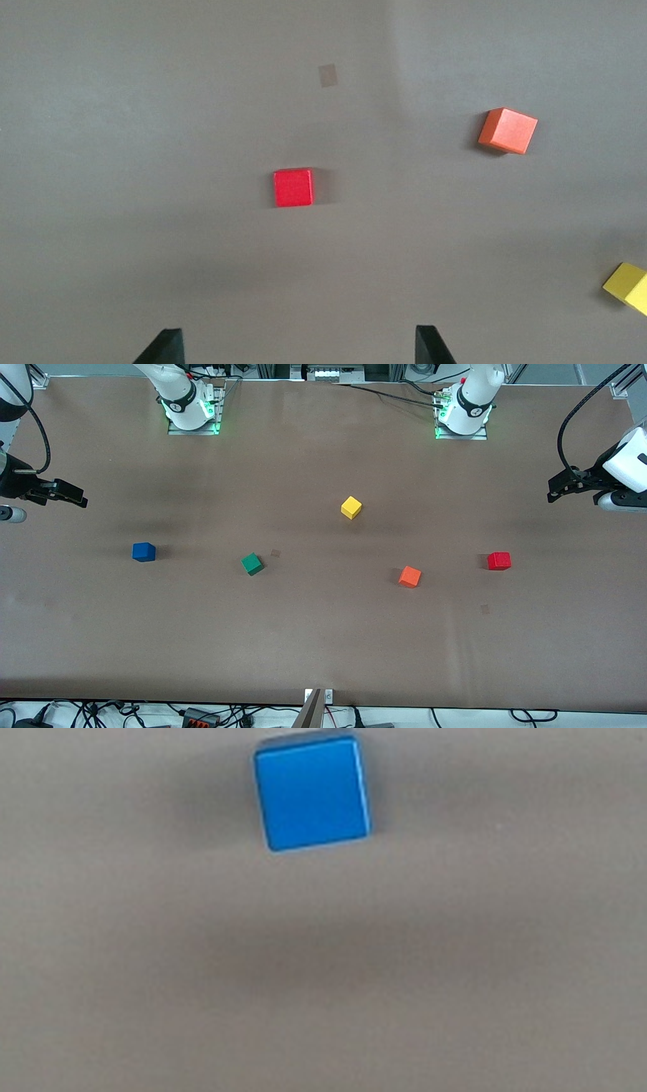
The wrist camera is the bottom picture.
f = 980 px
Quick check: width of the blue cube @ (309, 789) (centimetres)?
5.1 cm

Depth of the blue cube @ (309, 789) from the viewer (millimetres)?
464 mm

